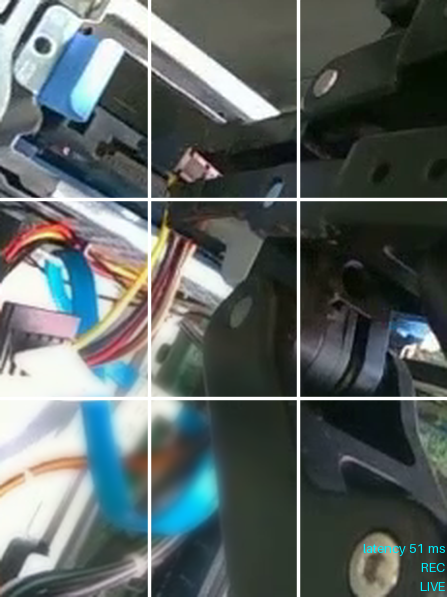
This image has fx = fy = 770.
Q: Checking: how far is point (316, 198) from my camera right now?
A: 0.108 metres
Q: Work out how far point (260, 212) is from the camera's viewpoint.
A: 0.123 metres
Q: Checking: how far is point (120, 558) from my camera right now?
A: 0.257 metres
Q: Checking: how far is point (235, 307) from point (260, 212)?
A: 0.018 metres
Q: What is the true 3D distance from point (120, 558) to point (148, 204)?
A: 0.136 metres
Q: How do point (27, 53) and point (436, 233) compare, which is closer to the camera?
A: point (436, 233)
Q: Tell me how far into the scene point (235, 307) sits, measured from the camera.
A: 0.115 metres
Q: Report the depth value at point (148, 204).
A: 0.171 metres
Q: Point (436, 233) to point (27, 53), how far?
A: 0.094 metres
